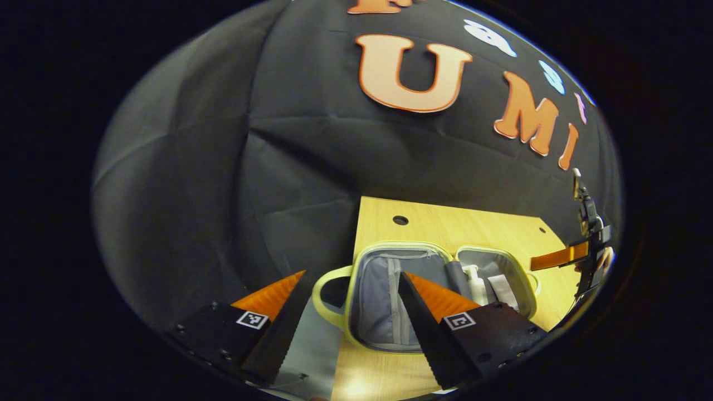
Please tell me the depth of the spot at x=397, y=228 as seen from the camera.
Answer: 569 mm
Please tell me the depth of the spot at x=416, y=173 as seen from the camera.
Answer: 600 mm
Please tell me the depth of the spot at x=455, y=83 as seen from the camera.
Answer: 327 mm
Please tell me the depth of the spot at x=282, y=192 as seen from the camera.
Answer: 596 mm
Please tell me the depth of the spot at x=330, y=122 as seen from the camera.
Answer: 479 mm
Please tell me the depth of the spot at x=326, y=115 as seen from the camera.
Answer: 464 mm
